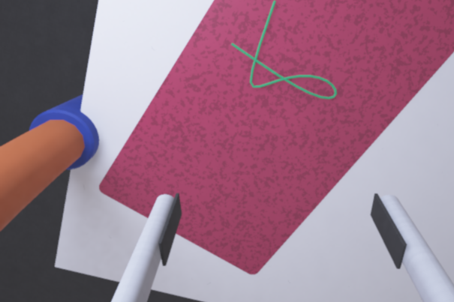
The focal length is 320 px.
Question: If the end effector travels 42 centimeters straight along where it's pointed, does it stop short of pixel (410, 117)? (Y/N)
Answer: N.

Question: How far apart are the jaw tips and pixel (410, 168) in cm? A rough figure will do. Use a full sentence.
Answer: Pixel (410, 168) lies roughly 41 centimeters from the fingertips.

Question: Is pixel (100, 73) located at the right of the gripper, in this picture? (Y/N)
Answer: N.

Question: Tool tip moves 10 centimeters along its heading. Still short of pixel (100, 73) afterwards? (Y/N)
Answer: Y.

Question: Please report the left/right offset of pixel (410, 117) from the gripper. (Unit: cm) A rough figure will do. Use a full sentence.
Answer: Seen from the wrist camera, pixel (410, 117) is offset from the fingertips by 22 centimeters to the right.

